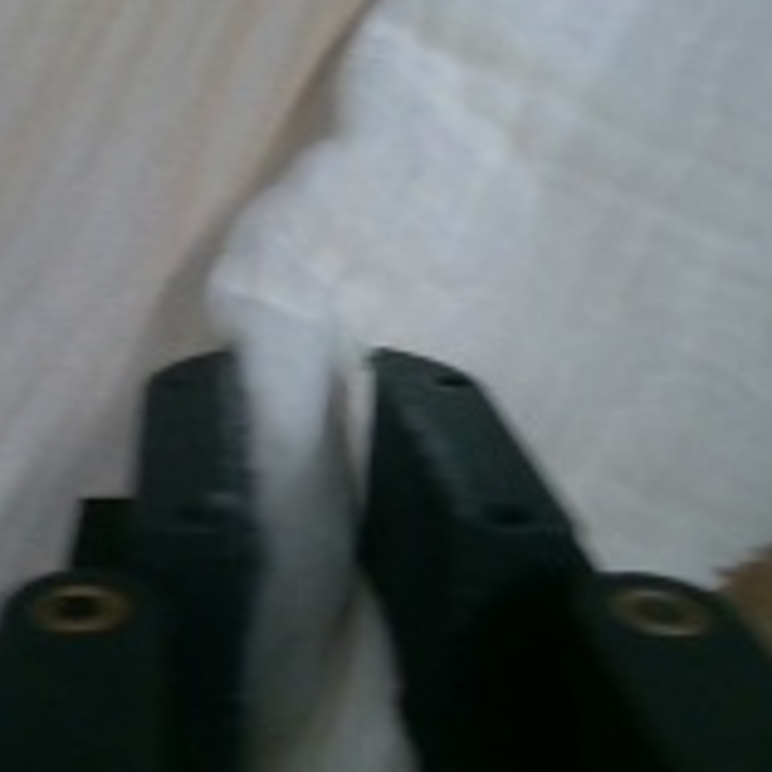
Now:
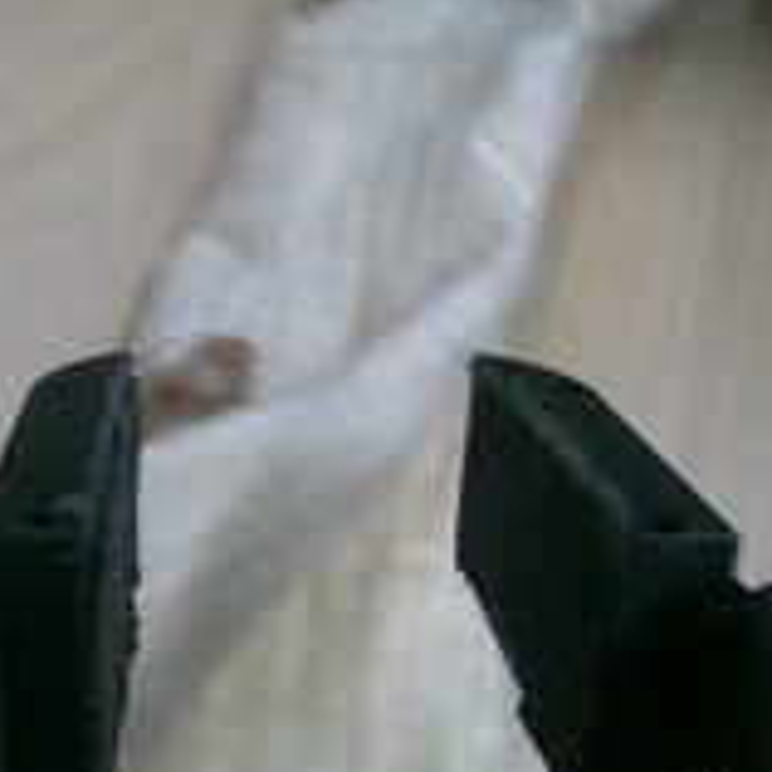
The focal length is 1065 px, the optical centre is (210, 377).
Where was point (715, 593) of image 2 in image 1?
on the gripper
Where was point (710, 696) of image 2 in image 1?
on the gripper
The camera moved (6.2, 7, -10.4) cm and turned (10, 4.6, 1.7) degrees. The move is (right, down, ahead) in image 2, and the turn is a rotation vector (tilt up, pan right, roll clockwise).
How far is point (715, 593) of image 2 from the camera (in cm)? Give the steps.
In image 1: it moves with the camera, so can't triangulate
Depth by eye ≈ 7.3 cm
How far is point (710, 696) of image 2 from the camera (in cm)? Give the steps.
In image 1: it moves with the camera, so can't triangulate
Depth by eye ≈ 7.3 cm
